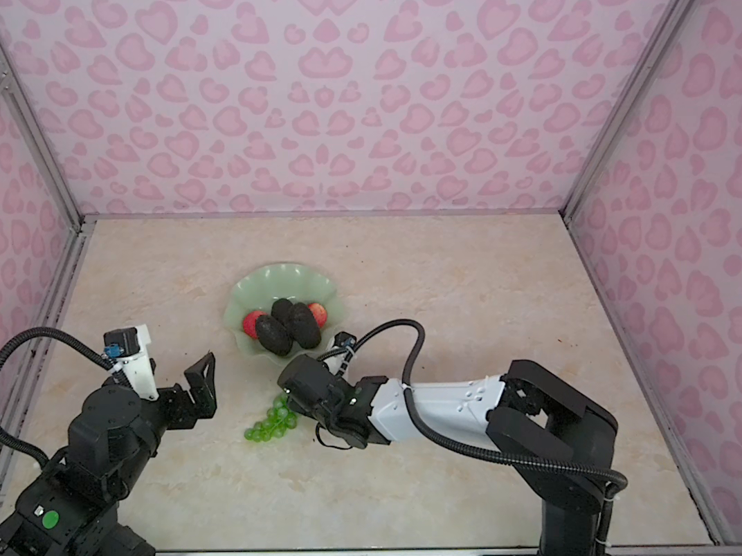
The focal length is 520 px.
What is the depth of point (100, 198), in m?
1.236
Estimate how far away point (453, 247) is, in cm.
117.9
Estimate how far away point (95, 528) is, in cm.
50.0
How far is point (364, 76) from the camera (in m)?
1.002
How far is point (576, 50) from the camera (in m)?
0.963
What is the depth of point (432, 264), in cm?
114.4
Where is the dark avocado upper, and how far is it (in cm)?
(273, 337), 94.2 cm
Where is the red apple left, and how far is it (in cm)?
(250, 320), 98.9 cm
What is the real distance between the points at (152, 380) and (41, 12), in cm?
69.7
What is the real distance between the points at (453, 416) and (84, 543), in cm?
38.7
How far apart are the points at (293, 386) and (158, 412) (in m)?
0.187
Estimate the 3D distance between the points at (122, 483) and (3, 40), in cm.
81.8
